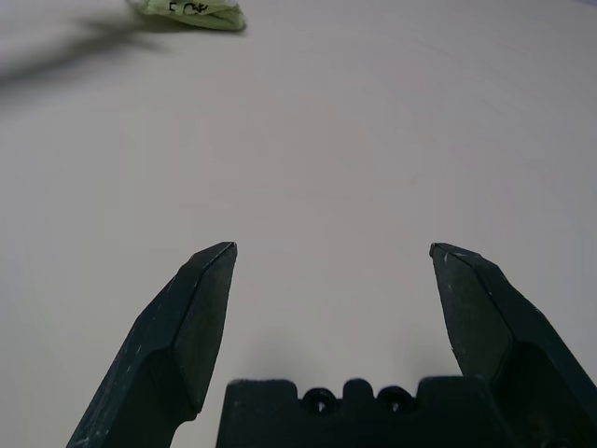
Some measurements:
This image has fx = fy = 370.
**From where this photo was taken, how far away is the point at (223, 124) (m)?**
approx. 0.307 m

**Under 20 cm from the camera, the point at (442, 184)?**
no

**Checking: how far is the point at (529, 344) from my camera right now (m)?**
approx. 0.075 m

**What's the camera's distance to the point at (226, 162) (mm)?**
approx. 275 mm

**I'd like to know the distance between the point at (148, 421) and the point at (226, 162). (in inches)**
approx. 8.7 in

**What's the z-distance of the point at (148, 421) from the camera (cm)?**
approx. 7.2 cm

